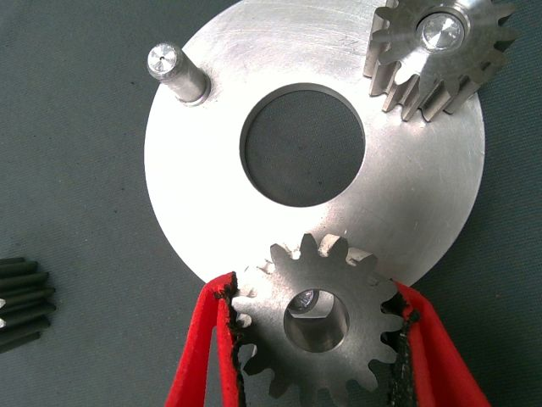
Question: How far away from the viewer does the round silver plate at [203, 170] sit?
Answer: 13.3 cm

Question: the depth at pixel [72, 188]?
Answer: 15.0 cm

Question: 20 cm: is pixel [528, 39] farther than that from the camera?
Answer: no

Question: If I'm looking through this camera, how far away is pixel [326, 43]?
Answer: 12.6 cm

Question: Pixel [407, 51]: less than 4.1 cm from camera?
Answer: no

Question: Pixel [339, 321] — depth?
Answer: 8.4 cm

